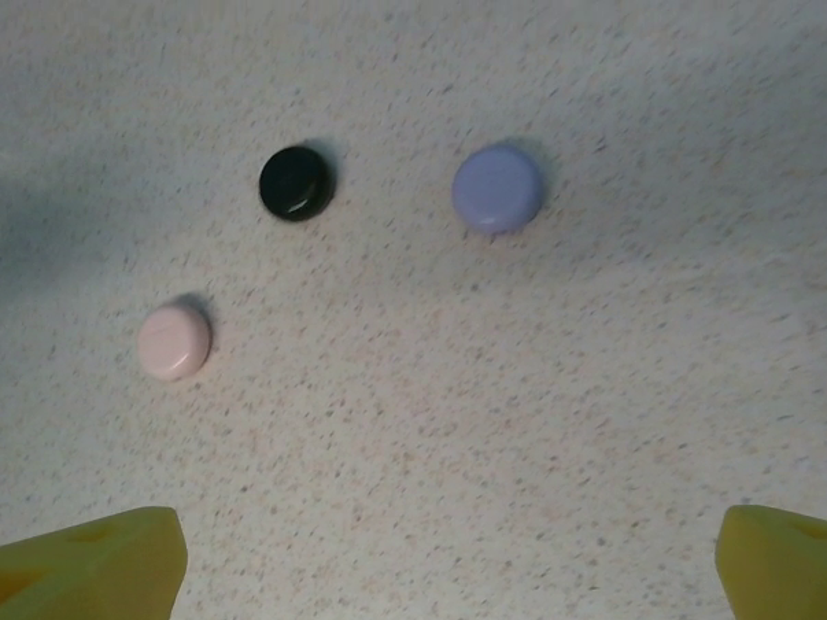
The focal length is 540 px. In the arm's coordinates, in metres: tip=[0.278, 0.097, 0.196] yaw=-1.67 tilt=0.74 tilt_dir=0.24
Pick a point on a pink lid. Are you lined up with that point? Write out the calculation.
Pink lid: pixel (174, 332)
Spot straight below the gripper: (558, 486)
Gap right in the picture ≈ -0.233 m
Gap up in the picture ≈ 0.094 m
Picture right, in the arm's axes = (cos(yaw), sin(yaw)) = (cos(-1.67), sin(-1.67)) = (-0.099, -0.995)
Picture up, in the arm's axes = (-sin(yaw), cos(yaw)) = (0.995, -0.099)
Move = gap right × picture right + gap up × picture up = -0.233 × (-0.099, -0.995) + 0.094 × (0.995, -0.099) = (0.117, 0.223) m
New position = tip + move = (0.278, 0.097) + (0.117, 0.223) = (0.395, 0.320) m
Length of the move = √(0.117² + 0.223²) = 0.252 m
Lined up (within 0.02 m)? 0.252 ≥ 0.02, so no
